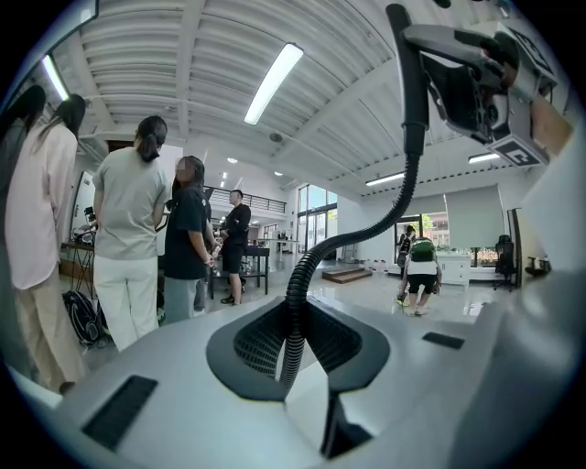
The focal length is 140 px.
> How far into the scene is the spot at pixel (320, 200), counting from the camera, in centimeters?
511.7 centimeters
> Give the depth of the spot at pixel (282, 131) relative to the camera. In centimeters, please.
207.0 centimeters
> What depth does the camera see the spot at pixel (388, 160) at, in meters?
2.413 meters
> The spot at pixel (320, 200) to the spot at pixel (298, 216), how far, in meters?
1.073 meters
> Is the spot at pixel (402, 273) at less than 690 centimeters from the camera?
yes
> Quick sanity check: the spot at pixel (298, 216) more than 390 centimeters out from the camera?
yes
